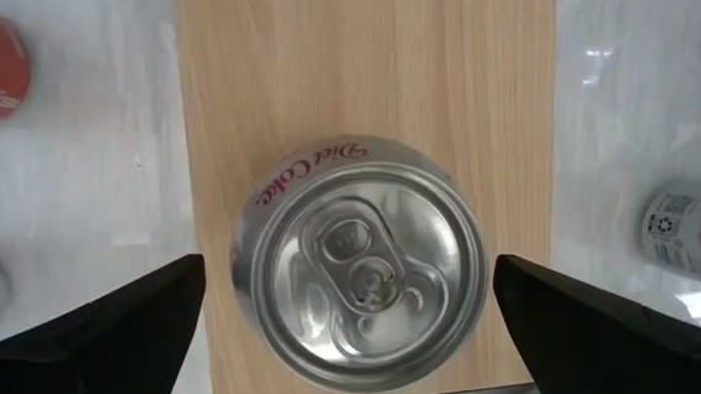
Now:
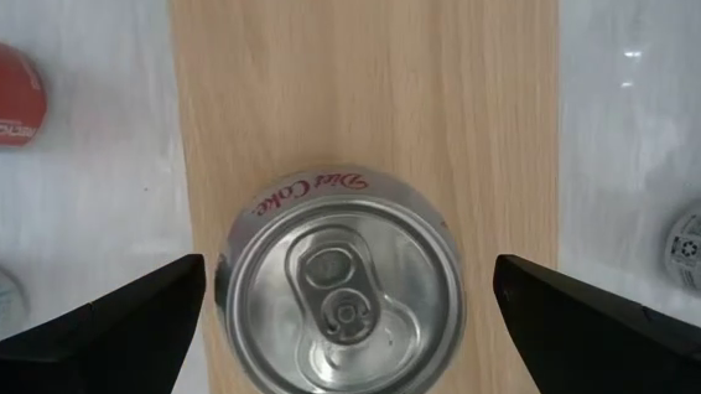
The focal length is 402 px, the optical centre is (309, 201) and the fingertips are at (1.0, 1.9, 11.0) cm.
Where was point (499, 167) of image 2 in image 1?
[498, 145]
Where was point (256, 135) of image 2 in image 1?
[262, 107]
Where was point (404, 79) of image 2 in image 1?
[408, 54]
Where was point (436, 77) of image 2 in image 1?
[439, 52]
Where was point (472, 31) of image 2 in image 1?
[475, 9]
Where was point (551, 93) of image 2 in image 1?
[548, 74]
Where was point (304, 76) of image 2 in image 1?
[310, 48]
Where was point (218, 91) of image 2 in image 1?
[220, 59]
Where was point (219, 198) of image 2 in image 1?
[223, 174]
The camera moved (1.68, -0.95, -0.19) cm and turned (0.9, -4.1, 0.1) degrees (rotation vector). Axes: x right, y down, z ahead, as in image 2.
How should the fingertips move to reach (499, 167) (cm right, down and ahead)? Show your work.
Match in image 1: (498, 145)
Lens distortion: small
With the camera's turn undone = (498, 145) rotated by (-0.9, 4.1, -0.1) degrees = (534, 149)
Shift in x = 534 - 499 = 35 px
Pixels from centre = 534 - 309 = 225 px
Depth = (focal length × move right - pixels from centre × move ahead) / shift = (402 × 1.68 - 225 × (-0.19)) / 35 = (675.36 - (-42.75)) / 35 = 718.11 / 35 = 20.5 cm
Right of the camera = (x - centre x) × depth / focal length = (499 - 309) × 20.5 / 402 = 9.7 cm
Down from the camera = (y - centre y) × depth / focal length = (167 - 201) × 20.5 / 402 = -1.7 cm
Offset = (right, down, depth) - fingertips = (9.7, -1.7, 20.5) - (1.0, 1.9, 11.0) = (8.7, -3.6, 9.5) cm
Would the fingertips close on that exact spot? no
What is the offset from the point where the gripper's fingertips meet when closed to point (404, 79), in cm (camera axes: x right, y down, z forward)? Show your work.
Match in image 1: (408, 54)
Lens distortion: small
With the camera's turn undone = (408, 54) rotated by (-0.9, 4.1, -0.1) degrees = (438, 58)
Shift in x = 438 - 404 = 34 px
Pixels from centre = 438 - 309 = 129 px
Depth = (focal length × move right - pixels from centre × move ahead) / shift = (402 × 1.68 - 129 × (-0.19)) / 34 = (675.36 - (-24.51)) / 34 = 699.87 / 34 = 20.6 cm
Right of the camera = (x - centre x) × depth / focal length = (404 - 309) × 20.6 / 402 = 4.9 cm
Down from the camera = (y - centre y) × depth / focal length = (79 - 201) × 20.6 / 402 = -6.3 cm
Offset = (right, down, depth) - fingertips = (4.9, -6.3, 20.6) - (1.0, 1.9, 11.0) = (3.9, -8.2, 9.6) cm
Would the fingertips close on that exact spot? no
